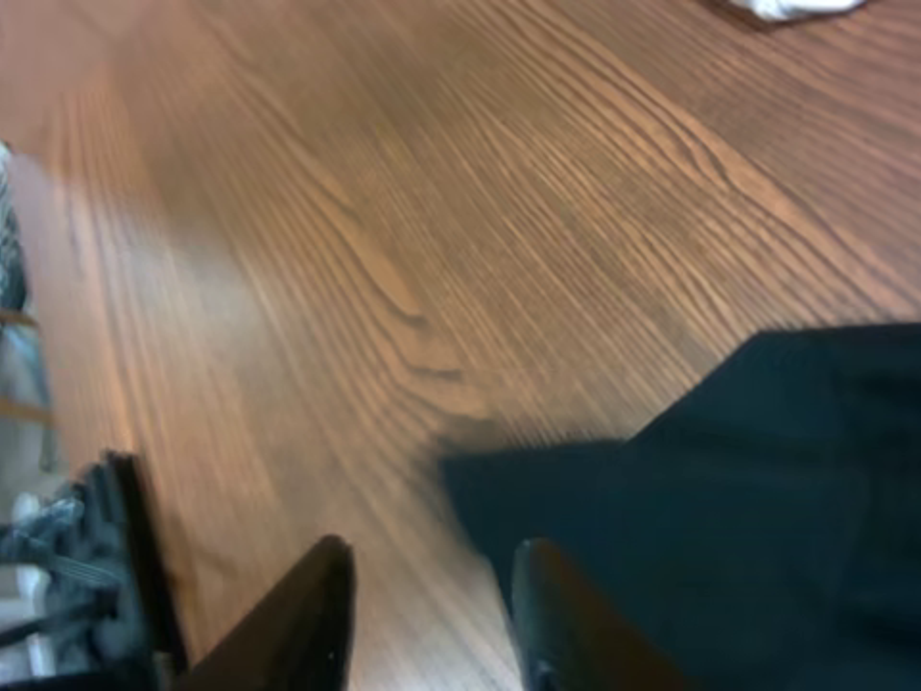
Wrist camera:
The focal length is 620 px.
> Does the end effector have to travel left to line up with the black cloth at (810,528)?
no
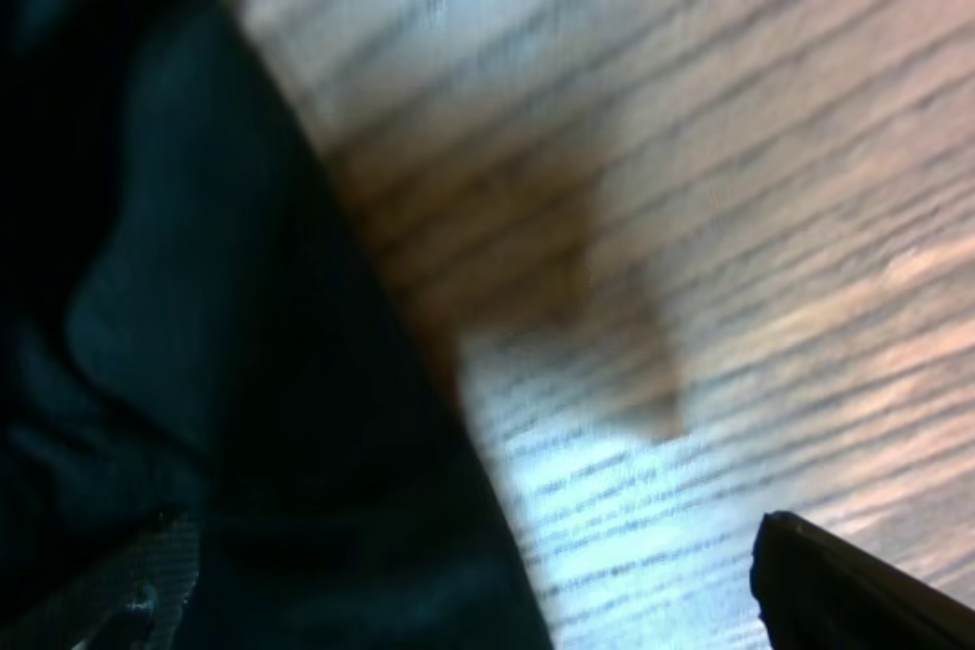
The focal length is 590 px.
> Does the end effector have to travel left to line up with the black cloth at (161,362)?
yes
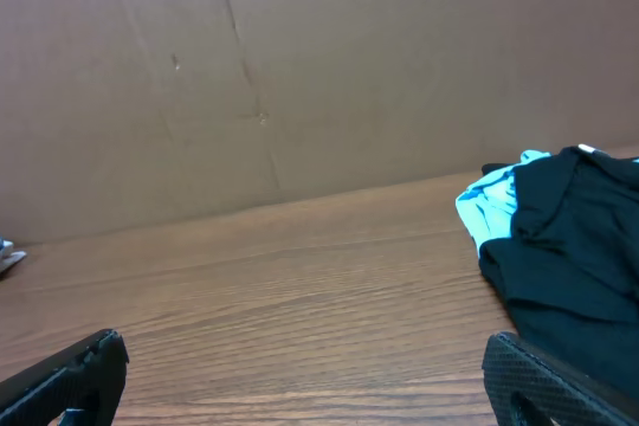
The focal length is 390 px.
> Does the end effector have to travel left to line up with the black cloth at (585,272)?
no
